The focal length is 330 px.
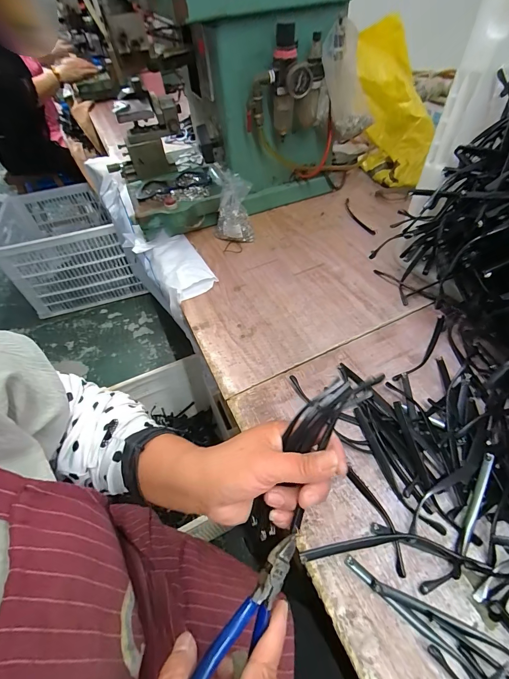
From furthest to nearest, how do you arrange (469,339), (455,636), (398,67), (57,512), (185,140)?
1. (185,140)
2. (398,67)
3. (469,339)
4. (455,636)
5. (57,512)

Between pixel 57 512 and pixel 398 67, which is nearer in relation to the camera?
pixel 57 512

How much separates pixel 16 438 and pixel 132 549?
0.219 m

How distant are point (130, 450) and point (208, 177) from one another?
56.7 centimetres

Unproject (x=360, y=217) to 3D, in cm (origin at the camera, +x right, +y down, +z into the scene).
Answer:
(21.9, -25.4, 66.4)

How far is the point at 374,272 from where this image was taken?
1.789ft

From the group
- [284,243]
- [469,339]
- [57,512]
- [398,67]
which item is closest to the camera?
[57,512]

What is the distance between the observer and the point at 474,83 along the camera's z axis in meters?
0.356

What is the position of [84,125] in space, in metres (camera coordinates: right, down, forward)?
(-0.709, -0.894, 1.333)

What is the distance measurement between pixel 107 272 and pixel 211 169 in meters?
1.026

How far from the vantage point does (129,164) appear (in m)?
0.712

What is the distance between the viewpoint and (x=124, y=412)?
321mm

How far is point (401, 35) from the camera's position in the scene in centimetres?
66.7

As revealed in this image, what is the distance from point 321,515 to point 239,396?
0.518 feet

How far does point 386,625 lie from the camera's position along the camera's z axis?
0.279 metres

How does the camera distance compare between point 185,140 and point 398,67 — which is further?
point 185,140

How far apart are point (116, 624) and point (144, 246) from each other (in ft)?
1.865

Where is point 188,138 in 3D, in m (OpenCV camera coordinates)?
(-0.200, -0.610, 0.966)

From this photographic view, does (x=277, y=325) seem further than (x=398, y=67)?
No

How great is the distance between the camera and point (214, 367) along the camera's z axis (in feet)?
1.483

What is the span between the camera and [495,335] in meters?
0.434

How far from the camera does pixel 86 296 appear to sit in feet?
5.274

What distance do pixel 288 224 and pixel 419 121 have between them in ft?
1.157
